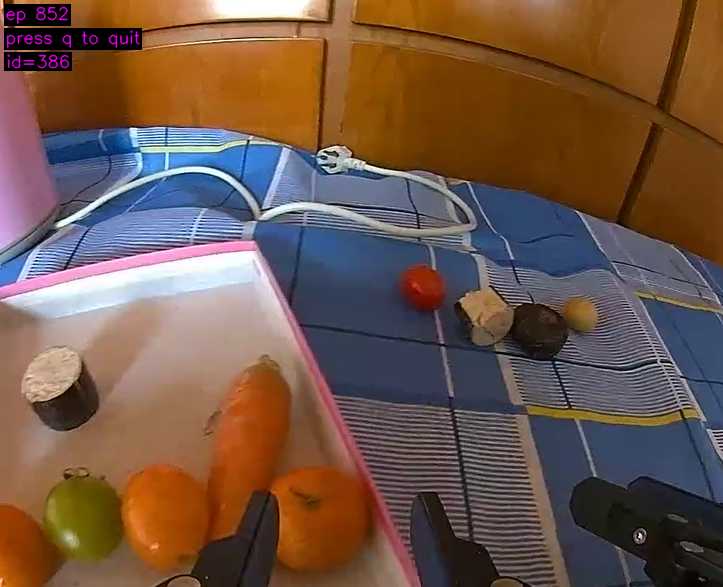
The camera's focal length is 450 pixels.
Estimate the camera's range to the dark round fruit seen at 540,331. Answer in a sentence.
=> The dark round fruit seen at 540,331 sits about 26.4 centimeters away.
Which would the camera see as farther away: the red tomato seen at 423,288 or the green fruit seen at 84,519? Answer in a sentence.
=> My answer is the red tomato.
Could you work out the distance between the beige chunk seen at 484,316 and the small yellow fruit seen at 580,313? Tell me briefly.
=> ~9.1 centimeters
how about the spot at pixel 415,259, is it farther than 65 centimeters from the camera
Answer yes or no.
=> no
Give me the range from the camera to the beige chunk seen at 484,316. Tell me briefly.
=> 25.9 centimeters, roughly.
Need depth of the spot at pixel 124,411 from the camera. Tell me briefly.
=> About 18.6 centimeters.
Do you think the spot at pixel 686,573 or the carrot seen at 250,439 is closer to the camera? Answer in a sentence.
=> The nearer one is the spot at pixel 686,573.
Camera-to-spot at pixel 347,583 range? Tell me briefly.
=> Somewhere near 13.8 centimeters.
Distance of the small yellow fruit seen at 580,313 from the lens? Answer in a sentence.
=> It's about 29.4 centimeters away.
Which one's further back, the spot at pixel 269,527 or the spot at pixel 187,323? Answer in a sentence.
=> The spot at pixel 187,323 is deeper.
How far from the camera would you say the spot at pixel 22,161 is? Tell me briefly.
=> 27.4 centimeters, roughly.
